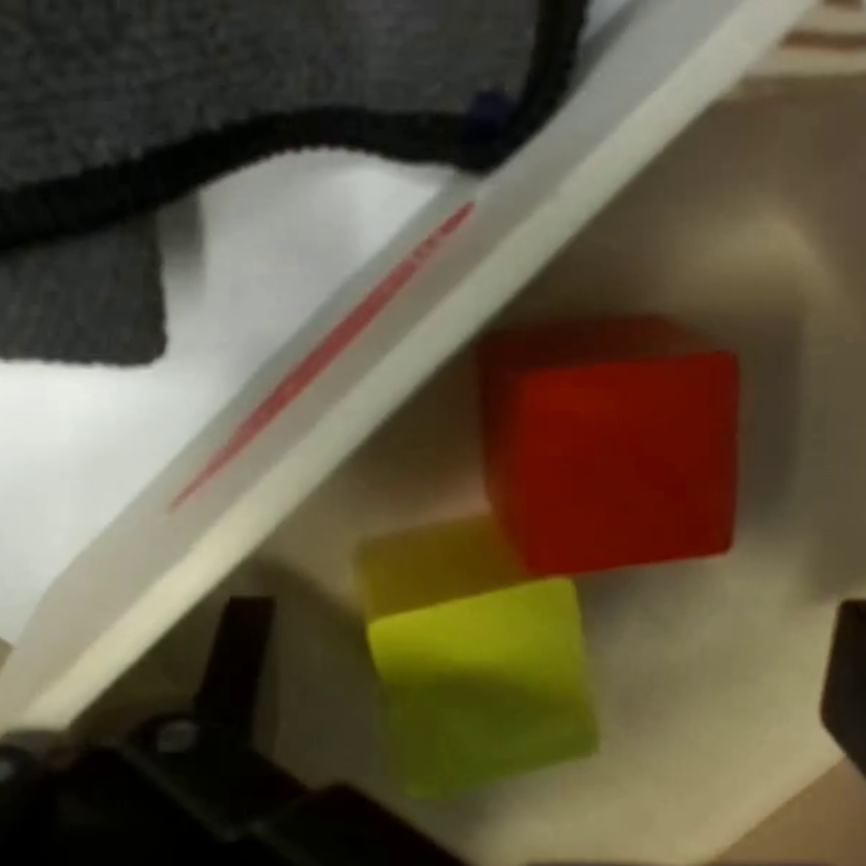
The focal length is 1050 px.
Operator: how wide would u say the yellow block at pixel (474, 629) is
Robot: 0.029m.
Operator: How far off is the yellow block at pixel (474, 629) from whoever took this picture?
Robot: 0.148m.
